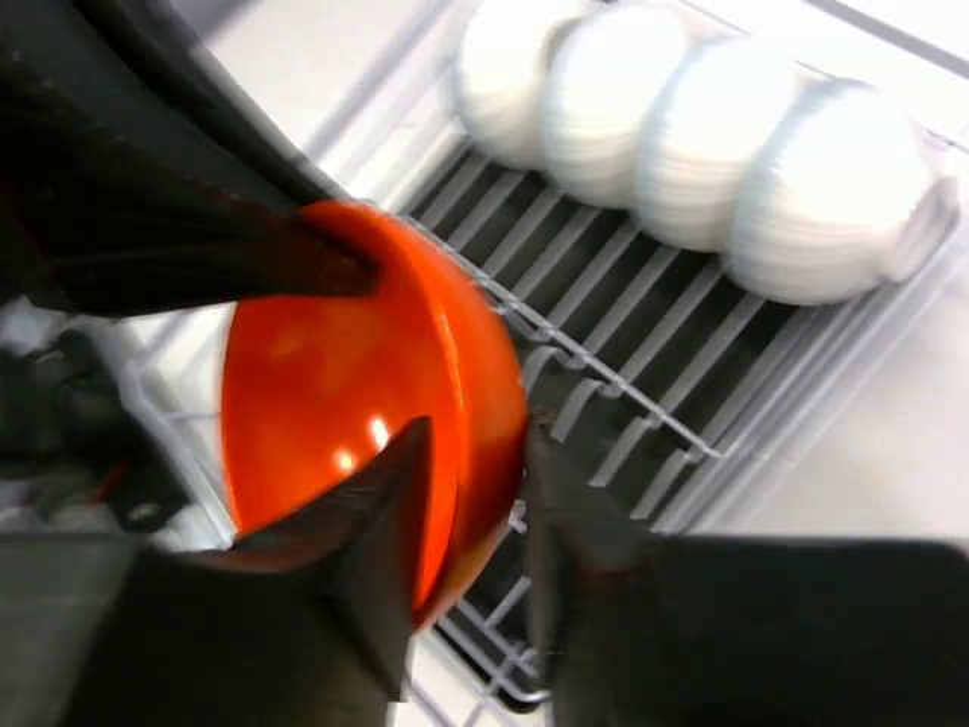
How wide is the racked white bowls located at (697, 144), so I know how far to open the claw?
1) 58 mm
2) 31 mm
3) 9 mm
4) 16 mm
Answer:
1) 58 mm
